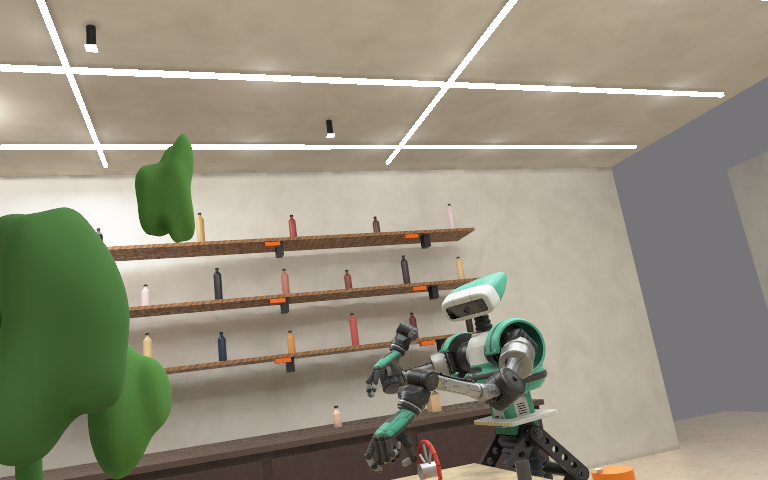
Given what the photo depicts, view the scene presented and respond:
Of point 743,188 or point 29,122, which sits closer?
point 29,122

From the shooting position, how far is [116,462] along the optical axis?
69.2 centimetres

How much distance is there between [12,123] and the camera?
4097 millimetres

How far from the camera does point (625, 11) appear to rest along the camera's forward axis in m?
3.773

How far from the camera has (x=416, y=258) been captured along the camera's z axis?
19.299ft

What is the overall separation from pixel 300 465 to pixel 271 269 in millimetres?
2148

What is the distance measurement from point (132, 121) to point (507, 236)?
3915 millimetres

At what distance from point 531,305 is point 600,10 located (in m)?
3.279

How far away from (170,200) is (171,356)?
4677 mm

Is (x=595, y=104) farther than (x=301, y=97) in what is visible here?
Yes

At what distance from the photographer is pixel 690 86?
16.543 ft

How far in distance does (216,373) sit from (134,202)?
1.727 meters

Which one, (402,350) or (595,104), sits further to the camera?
(595,104)

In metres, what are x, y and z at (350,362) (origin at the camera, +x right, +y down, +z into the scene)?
(-0.318, 1.161, 5.390)

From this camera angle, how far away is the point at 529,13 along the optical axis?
3648 mm

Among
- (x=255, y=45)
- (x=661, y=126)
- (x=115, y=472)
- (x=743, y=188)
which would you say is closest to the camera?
(x=115, y=472)

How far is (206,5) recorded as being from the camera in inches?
124.48

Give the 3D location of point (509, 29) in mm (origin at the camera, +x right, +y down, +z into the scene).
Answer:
(837, -1404, 3793)

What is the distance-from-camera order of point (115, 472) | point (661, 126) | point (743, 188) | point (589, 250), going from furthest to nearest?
1. point (743, 188)
2. point (589, 250)
3. point (661, 126)
4. point (115, 472)

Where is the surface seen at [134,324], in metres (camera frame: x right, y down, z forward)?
(-2.158, 0.731, 4.919)

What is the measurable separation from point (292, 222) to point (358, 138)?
0.970 meters

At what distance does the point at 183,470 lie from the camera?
3494 millimetres

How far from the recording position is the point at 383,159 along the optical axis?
5734 mm
